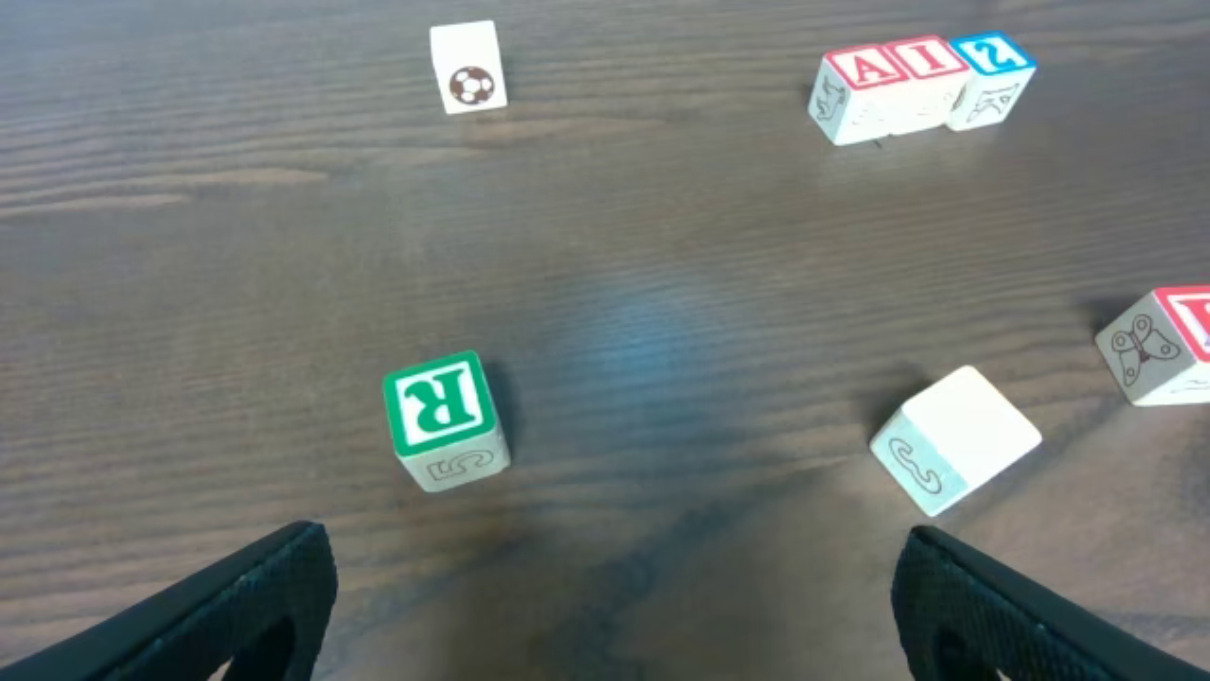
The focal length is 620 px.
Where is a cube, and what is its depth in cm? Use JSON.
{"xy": [1154, 343], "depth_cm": 20.5}
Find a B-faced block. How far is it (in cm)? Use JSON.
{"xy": [863, 78], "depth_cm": 27.0}
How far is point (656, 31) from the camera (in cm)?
34.5
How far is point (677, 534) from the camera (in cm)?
19.2
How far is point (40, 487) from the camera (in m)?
0.201
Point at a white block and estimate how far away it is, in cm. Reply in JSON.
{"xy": [467, 67], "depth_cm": 28.3}
